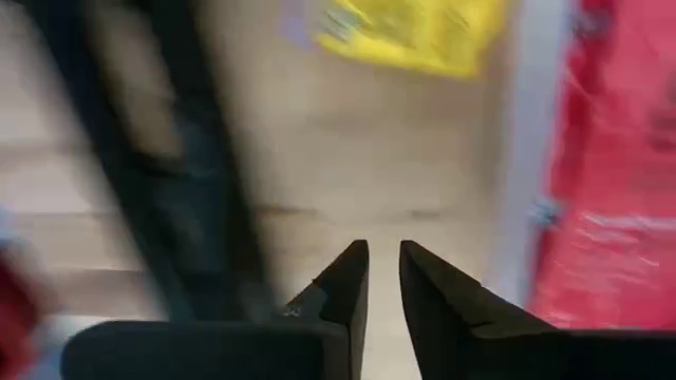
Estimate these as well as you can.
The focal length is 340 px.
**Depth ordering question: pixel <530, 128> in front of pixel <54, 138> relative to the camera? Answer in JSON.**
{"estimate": true}

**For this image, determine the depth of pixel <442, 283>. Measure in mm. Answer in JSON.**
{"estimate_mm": 72}

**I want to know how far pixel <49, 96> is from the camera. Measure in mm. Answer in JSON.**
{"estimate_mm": 169}

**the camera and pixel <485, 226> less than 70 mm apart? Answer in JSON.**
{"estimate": false}

